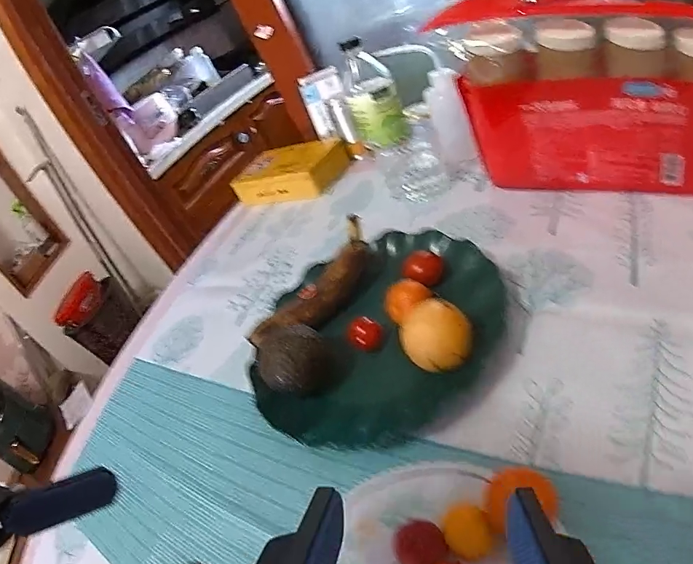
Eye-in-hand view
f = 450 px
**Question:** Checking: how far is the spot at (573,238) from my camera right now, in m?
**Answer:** 0.394 m

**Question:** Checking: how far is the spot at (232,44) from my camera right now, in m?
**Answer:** 2.073 m

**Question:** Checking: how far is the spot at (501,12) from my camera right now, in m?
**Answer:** 0.352 m

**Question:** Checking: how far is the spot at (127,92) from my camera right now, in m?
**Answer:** 1.641 m

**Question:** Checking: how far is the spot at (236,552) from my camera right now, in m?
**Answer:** 0.300 m

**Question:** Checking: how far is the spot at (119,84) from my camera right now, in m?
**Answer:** 1.650 m

